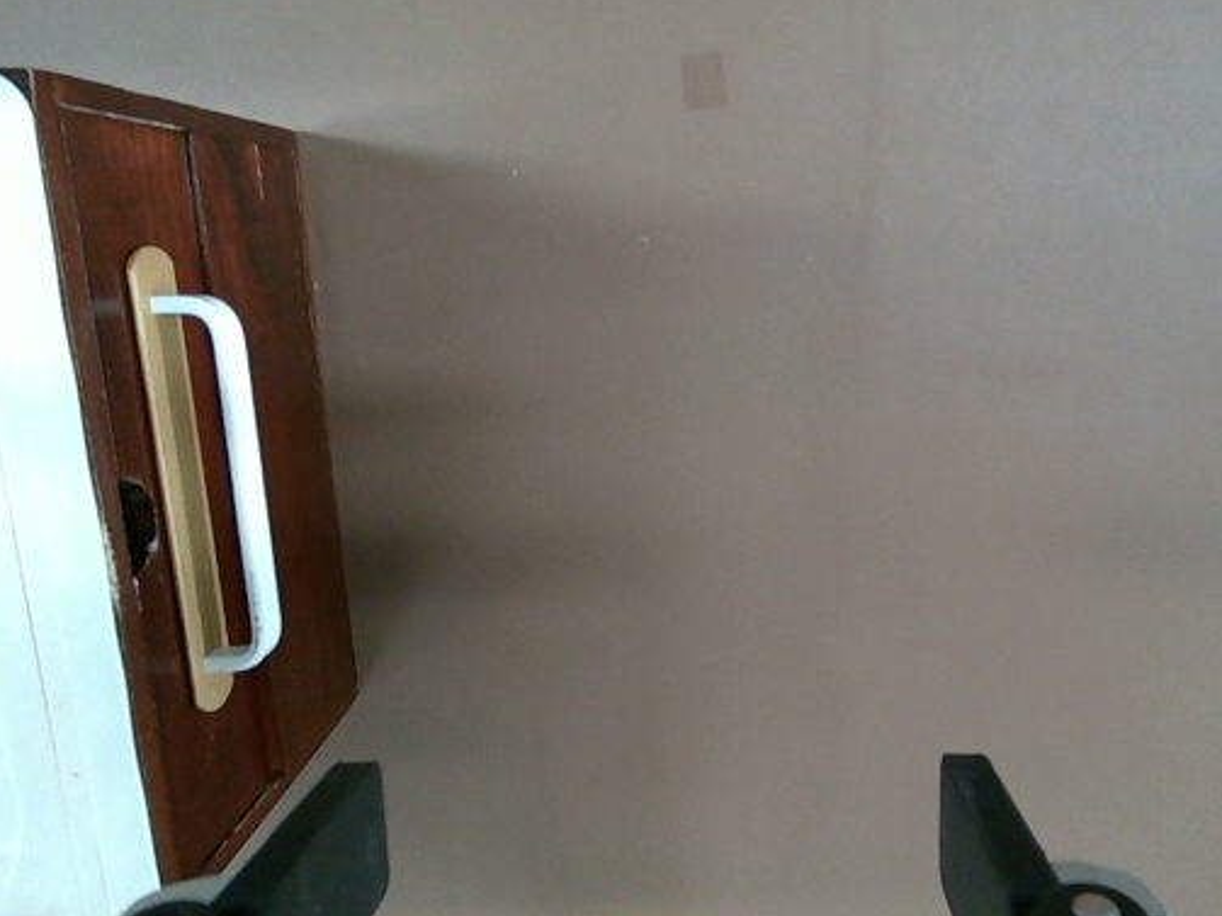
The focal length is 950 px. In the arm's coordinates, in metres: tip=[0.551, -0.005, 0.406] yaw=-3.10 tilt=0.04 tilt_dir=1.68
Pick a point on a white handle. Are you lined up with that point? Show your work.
White handle: at (229, 353)
Spot straight below the gripper: (699, 373)
Gap right in the picture ~ -0.198 m
Gap up in the picture ~ 0.034 m
Picture right, in the arm's axes = (cos(yaw), sin(yaw)) = (cos(-3.10), sin(-3.10)) = (-0.999, -0.042)
Picture up, in the arm's axes = (-sin(yaw), cos(yaw)) = (0.042, -0.999)
Move = gap right * picture right + gap up * picture up = -0.198 * (-0.999, -0.042) + 0.034 * (0.042, -0.999) = (0.199, -0.026) m
New position = tip + move = (0.551, -0.005) + (0.199, -0.026) = (0.750, -0.031) m
Length of the move = sqrt(0.199**2 + (-0.026)**2) = 0.201 m
Lined up (within 0.02 m)? 0.201 >= 0.02, so no
